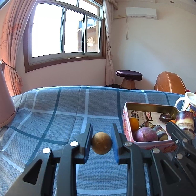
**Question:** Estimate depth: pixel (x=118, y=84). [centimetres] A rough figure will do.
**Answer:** 256 centimeters

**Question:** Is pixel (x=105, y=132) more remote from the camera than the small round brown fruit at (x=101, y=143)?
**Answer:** Yes

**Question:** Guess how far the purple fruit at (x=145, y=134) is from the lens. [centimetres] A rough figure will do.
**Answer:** 15 centimeters

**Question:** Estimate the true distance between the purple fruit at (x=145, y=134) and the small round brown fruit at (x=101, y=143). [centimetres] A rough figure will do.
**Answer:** 11 centimeters

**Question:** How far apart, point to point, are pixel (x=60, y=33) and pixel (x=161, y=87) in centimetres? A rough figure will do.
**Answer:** 186 centimeters

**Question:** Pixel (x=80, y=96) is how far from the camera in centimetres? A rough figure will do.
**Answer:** 31 centimeters

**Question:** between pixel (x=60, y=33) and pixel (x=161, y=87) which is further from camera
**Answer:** Pixel (x=161, y=87)

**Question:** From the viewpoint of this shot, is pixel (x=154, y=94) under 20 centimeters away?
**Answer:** No

